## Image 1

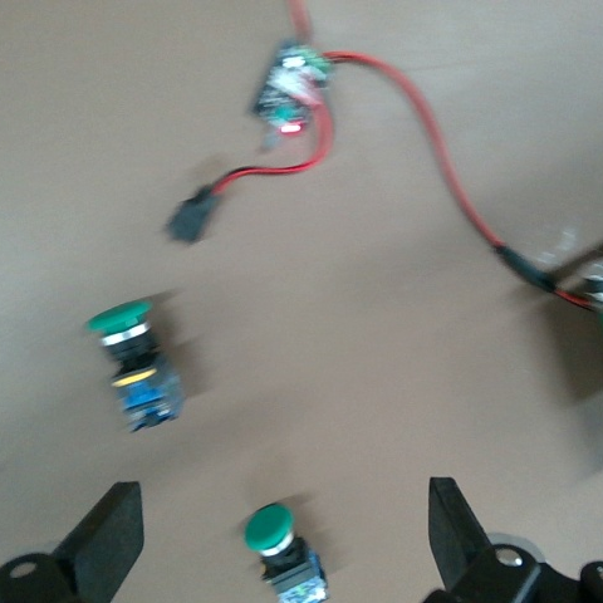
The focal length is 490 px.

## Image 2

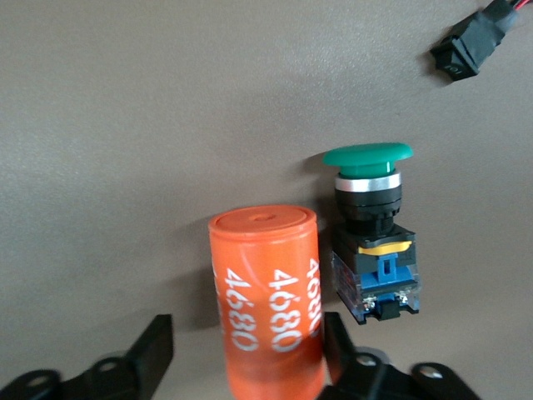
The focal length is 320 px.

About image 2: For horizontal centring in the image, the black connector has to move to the left.
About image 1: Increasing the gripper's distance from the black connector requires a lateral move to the right.
